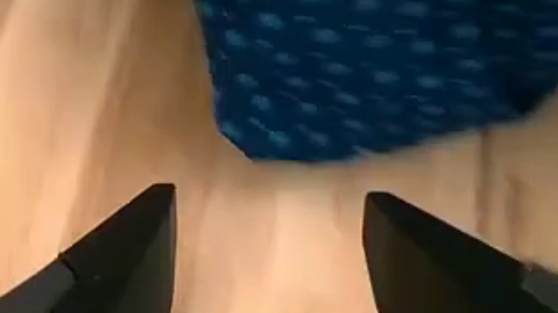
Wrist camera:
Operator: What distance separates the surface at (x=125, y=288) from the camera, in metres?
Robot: ~0.067 m.
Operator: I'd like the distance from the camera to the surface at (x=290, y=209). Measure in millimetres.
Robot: ~249 mm.
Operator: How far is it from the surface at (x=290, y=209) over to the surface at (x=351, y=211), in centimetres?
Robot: ~2.7 cm.
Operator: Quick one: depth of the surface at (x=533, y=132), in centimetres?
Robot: ~29.8 cm.
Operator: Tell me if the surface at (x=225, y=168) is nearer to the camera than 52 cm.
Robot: Yes.
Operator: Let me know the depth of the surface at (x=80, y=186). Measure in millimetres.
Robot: ~226 mm.
